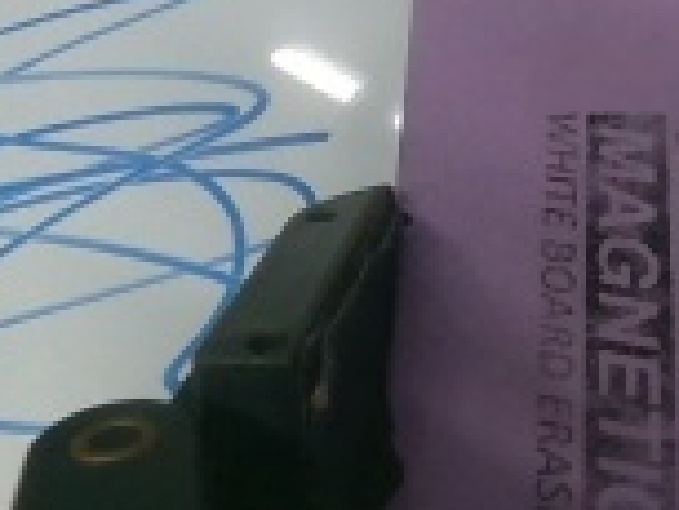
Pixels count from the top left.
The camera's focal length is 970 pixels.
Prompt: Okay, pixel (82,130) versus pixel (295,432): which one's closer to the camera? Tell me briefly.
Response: Comparing pixel (82,130) with pixel (295,432), the nearer to the camera is pixel (295,432).

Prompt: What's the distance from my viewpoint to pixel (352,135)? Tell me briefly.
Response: In this image, the depth of pixel (352,135) is roughly 14.1 centimeters.

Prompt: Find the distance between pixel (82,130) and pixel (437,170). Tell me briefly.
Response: The 3D distance between pixel (82,130) and pixel (437,170) comes to 7.6 centimeters.

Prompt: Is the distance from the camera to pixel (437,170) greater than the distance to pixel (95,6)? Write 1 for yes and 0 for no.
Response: 0

